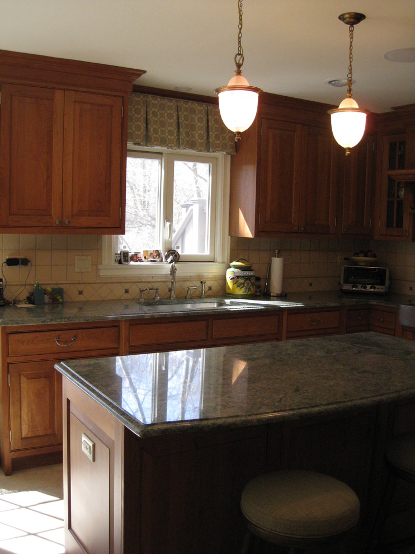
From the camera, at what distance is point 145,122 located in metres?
4.02

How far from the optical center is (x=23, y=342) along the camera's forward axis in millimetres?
3188

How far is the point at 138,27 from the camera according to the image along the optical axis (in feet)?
9.28

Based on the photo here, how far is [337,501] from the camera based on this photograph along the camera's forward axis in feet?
5.47

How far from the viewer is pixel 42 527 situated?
9.00 ft

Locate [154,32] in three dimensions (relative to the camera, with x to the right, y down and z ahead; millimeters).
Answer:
(-280, -1292, 2893)

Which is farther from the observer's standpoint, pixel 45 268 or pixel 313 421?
pixel 45 268

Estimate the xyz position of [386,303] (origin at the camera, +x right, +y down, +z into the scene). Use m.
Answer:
(1.45, 0.22, 4.43)

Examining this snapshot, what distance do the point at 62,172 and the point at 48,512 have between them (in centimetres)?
202

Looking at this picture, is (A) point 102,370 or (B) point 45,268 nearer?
(A) point 102,370

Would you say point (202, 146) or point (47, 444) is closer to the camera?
point (47, 444)

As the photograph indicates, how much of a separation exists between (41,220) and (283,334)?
195 centimetres

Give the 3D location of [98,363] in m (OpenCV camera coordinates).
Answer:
(-0.44, 0.35, 2.19)

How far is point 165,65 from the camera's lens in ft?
11.4

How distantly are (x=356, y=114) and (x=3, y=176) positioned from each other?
2.13 meters

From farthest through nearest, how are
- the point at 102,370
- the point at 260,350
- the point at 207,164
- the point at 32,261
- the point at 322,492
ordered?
1. the point at 207,164
2. the point at 32,261
3. the point at 260,350
4. the point at 102,370
5. the point at 322,492

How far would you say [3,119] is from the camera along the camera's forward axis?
3316mm

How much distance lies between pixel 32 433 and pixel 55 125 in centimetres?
191

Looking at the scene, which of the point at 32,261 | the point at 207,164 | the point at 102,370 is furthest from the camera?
the point at 207,164

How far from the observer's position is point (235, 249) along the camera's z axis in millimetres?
4645

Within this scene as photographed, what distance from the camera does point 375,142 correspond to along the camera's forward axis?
4859 mm

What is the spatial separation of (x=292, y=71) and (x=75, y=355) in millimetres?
2271

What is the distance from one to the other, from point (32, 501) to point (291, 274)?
2.88 meters
